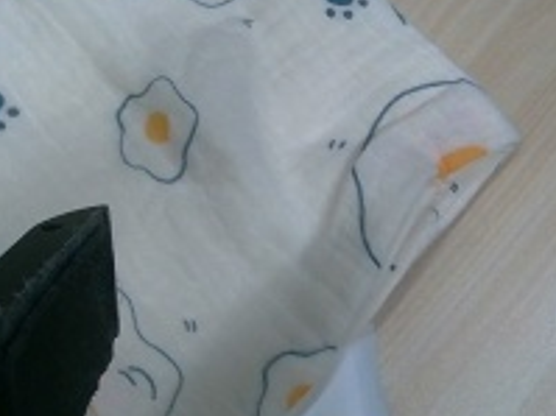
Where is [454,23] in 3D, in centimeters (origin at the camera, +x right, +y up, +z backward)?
(6.1, 6.4, -21.0)

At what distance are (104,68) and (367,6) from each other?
0.085m

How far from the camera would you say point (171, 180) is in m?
0.177

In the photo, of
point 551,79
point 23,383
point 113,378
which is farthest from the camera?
point 551,79

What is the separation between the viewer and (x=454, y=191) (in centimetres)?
18.8

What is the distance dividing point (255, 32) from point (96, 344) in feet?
0.415

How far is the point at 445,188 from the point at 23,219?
0.409 feet

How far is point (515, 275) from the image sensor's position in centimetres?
18.5

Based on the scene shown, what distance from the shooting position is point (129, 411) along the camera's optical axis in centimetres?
16.7

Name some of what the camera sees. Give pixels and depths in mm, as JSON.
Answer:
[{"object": "white label", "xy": [339, 406], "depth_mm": 171}, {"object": "cloth", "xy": [213, 149], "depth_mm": 173}]

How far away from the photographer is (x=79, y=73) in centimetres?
18.0

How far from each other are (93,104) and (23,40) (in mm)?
29

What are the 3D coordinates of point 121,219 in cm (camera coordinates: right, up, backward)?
(-4.5, -0.3, -17.8)

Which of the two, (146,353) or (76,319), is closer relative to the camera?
(76,319)

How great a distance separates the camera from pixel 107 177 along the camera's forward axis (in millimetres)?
177

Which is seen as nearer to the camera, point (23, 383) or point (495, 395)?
point (23, 383)

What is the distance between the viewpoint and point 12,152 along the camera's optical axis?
17.3cm

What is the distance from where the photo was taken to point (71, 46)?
18.1 centimetres
